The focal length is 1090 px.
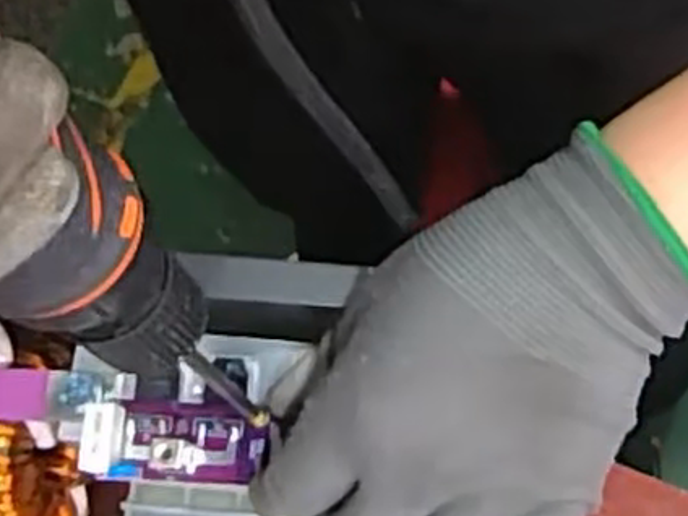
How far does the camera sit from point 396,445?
28.7 cm

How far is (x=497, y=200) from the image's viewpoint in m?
0.311

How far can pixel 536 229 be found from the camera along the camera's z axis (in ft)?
0.977

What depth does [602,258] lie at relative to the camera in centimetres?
28.8

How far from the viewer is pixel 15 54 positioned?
7.26 inches

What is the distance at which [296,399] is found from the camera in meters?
0.353

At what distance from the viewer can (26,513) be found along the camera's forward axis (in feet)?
1.377

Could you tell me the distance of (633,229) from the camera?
284 millimetres
